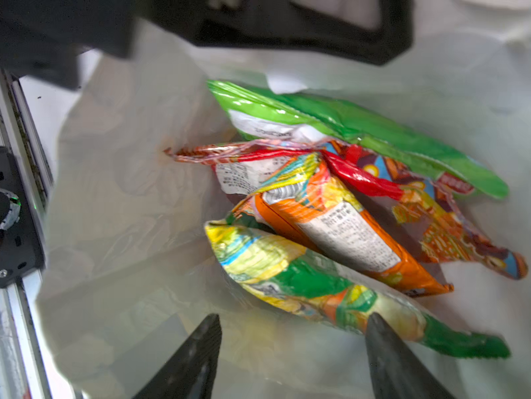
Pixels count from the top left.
Q: Check whether the bright green packet near (267, 115) sits less than 21 centimetres away from the jaw tips.
A: Yes
Q: Is the gripper going to be short of the orange-yellow packet near (305, 202) even after moving 3 centimetres in the direction it points?
A: Yes
Q: What is the up/down distance the TCP must travel in the tool frame to align with the orange-yellow packet near (305, 202)? [cm] Round it. Spell it out.
A: Up two centimetres
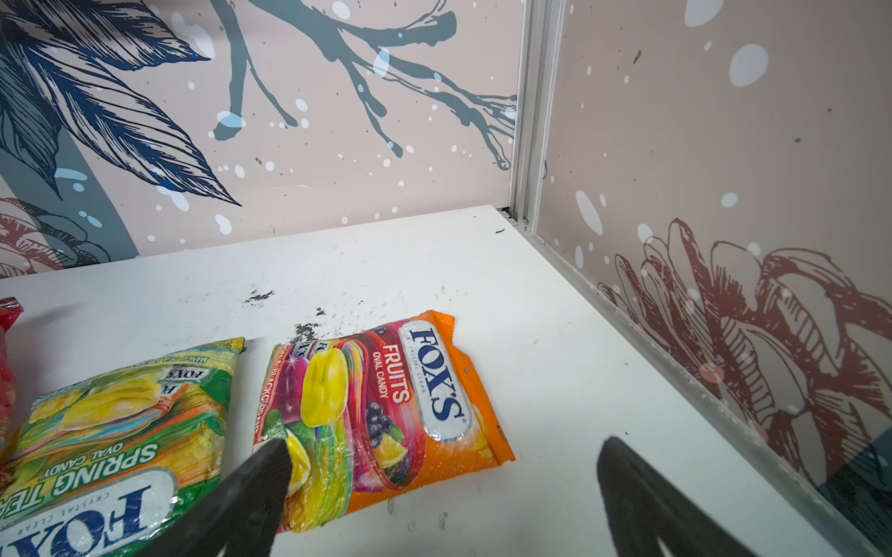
Q: Check whether the green packet near (109, 465) sits less than 8.6 centimetres away from the jaw tips.
A: No
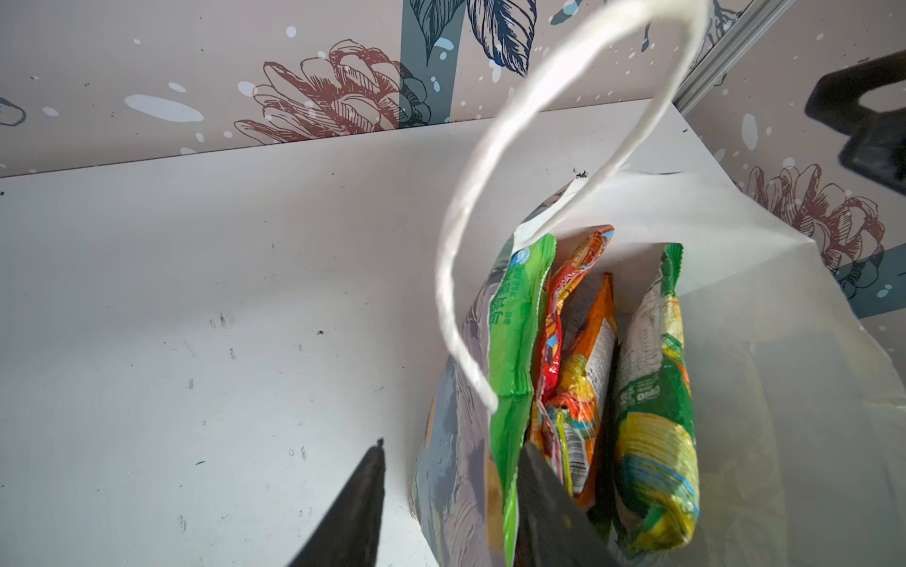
Q: Check whether the bright green packet near (514, 310) sits less than 20 centimetres away from the jaw tips.
A: Yes
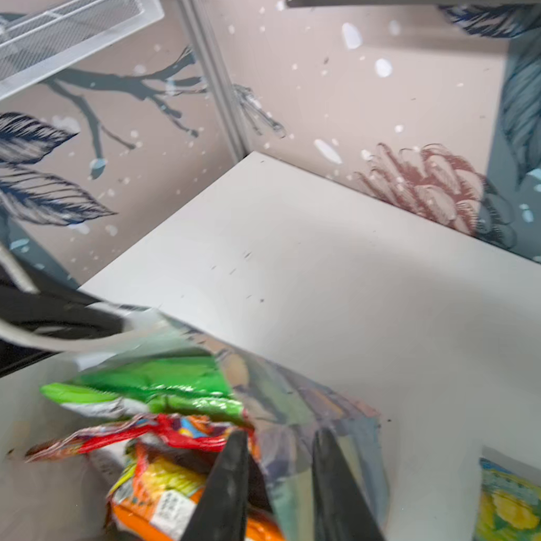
Q: Check whether the orange-yellow packet near (157, 492) sits less than 40 centimetres away from the jaw tips.
A: Yes
